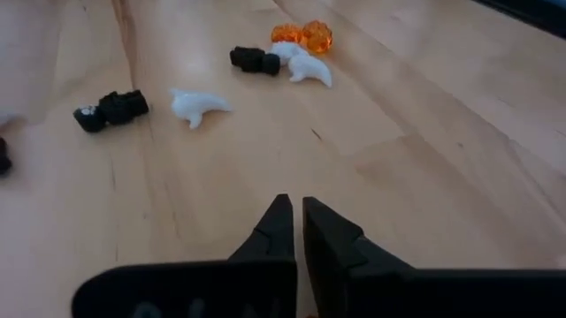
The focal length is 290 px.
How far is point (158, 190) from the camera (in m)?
0.127
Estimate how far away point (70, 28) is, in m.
0.233
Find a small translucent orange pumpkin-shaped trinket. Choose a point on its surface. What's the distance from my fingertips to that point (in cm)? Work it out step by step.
Where the fingertips would meet: pixel (311, 211), depth ≈ 11.0 cm
Small translucent orange pumpkin-shaped trinket: pixel (287, 32), depth ≈ 21.3 cm
Forward = object depth - fingertip depth = 21.3 - 11.0 = 10.3 cm
Right of the fingertips ≈ -0.8 cm
Down from the fingertips ≈ -11.6 cm
Total distance = √(forward² + right² + down²) = √(10.3² + (-0.8)² + (-11.6)²) = 15.5 cm
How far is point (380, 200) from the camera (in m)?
0.127
